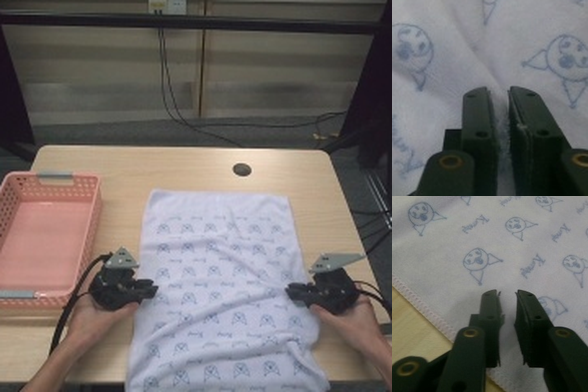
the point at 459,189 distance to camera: 5.8 centimetres
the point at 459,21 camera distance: 13.6 centimetres
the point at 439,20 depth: 13.2 centimetres
